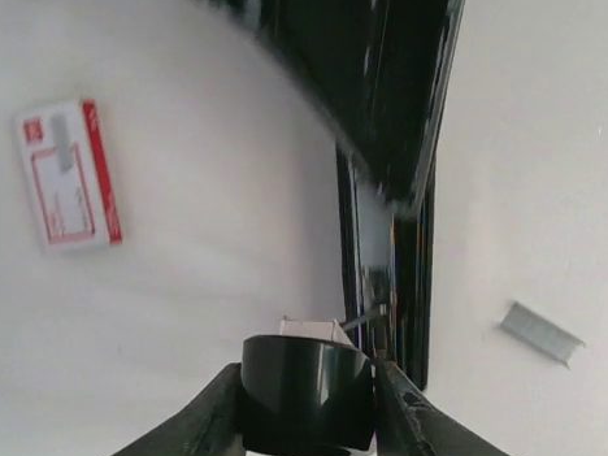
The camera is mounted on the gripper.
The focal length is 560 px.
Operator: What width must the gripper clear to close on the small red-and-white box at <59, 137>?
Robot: 4.1 centimeters
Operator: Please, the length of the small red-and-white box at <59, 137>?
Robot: 6.7 centimeters
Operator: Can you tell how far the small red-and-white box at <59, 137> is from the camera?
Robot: 26.3 centimeters
